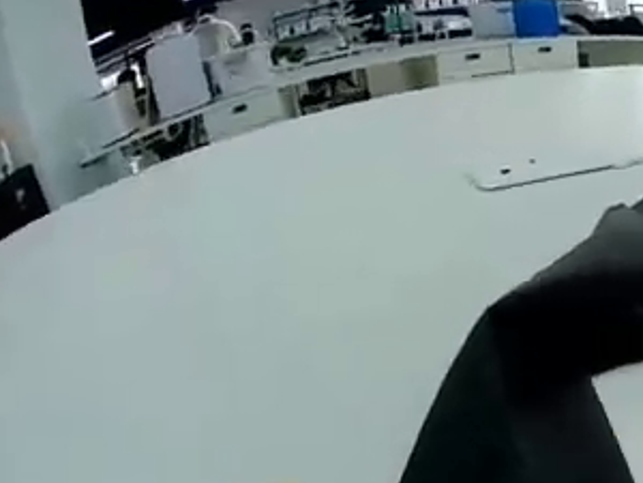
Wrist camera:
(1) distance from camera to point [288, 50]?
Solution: Around 510.5cm
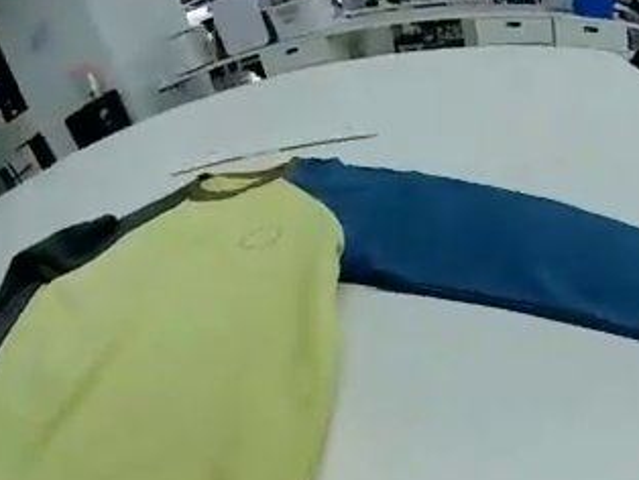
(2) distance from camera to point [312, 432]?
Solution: Around 17.6cm
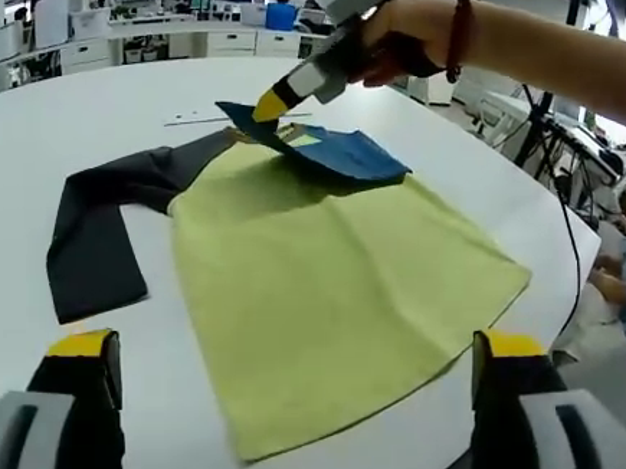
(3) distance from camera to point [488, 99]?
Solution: Around 200.5cm
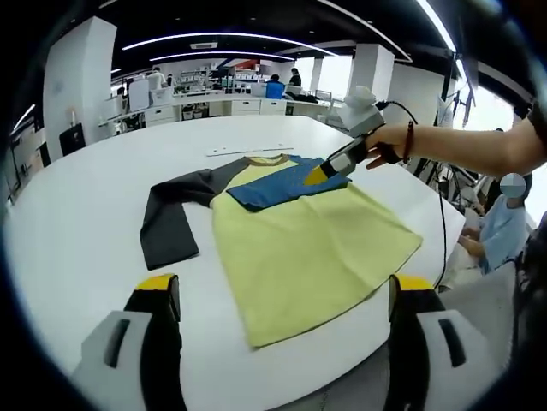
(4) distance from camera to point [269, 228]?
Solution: Around 29.1cm
